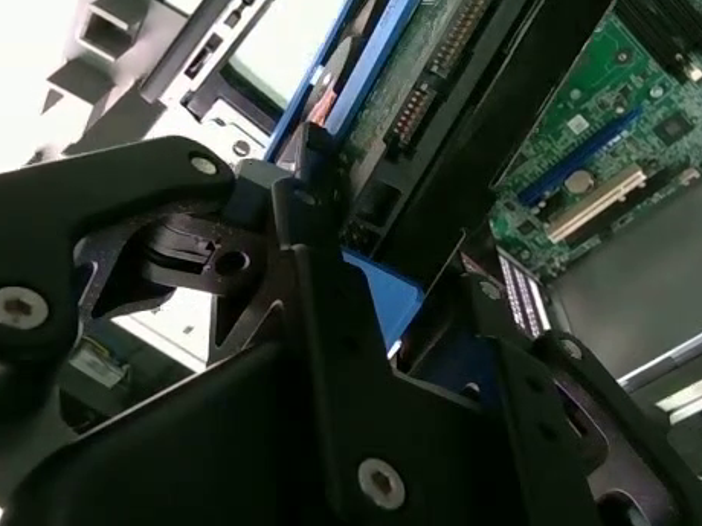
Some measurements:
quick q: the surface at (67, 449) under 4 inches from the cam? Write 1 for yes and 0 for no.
1
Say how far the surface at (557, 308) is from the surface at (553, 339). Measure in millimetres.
402 millimetres
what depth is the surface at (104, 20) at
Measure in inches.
15.8 inches
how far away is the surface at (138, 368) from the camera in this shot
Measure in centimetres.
168.2 centimetres
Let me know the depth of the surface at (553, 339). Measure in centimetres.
12.4 centimetres
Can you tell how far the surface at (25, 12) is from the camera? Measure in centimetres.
43.3 centimetres
